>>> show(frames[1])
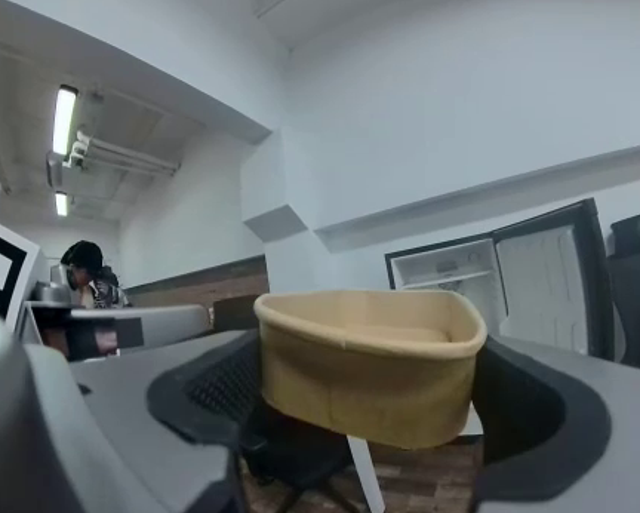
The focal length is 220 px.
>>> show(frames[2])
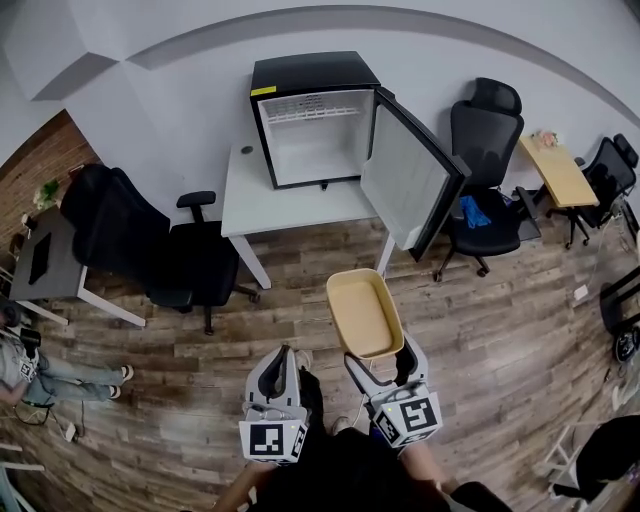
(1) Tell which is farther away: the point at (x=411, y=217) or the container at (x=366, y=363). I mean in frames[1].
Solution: point at (x=411, y=217)
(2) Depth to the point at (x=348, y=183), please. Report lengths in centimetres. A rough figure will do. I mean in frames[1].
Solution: 122
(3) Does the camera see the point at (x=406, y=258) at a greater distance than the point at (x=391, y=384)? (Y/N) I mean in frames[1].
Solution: Y
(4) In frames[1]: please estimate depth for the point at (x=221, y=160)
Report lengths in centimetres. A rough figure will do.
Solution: 211
